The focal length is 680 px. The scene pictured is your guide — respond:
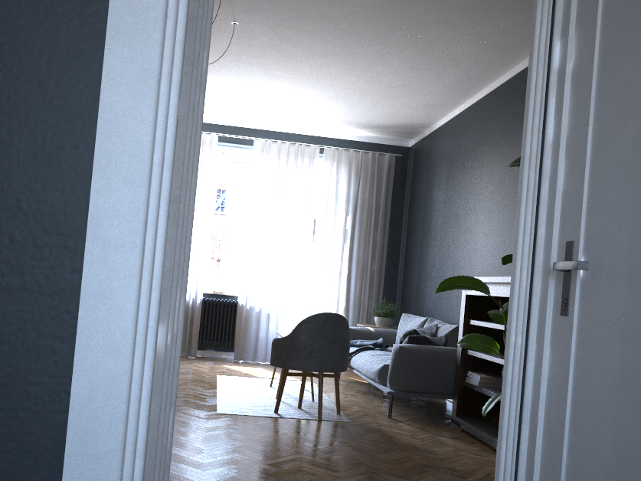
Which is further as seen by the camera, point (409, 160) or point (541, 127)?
point (409, 160)

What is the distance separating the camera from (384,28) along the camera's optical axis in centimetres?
526

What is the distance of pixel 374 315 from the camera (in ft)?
25.9

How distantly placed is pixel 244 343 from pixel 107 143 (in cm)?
760

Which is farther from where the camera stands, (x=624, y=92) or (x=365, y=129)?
(x=365, y=129)

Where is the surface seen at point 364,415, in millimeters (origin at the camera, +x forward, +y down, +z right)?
(5400, 1404, 350)

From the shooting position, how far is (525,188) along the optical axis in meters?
2.07

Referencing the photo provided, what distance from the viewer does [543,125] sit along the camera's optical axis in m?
2.06

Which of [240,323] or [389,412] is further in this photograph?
[240,323]

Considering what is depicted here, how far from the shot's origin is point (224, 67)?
21.5 ft

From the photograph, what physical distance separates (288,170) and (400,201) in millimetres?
1552

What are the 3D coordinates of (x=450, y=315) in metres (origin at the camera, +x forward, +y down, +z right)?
(6.82, 0.75, 1.31)

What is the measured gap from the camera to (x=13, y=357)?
932 millimetres

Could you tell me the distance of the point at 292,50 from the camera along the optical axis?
233 inches

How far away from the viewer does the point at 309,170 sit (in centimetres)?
859

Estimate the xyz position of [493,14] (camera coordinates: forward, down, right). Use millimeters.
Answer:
(4859, -1578, 1212)

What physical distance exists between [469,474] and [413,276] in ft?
14.7

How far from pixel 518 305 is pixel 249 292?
652cm

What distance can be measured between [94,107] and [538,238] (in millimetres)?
1445

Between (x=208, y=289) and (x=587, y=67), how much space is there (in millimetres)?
7013

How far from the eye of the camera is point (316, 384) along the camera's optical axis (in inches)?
271

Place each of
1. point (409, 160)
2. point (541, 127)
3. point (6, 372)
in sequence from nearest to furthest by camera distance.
point (6, 372)
point (541, 127)
point (409, 160)

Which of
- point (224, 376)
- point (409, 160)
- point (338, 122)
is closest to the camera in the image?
point (224, 376)
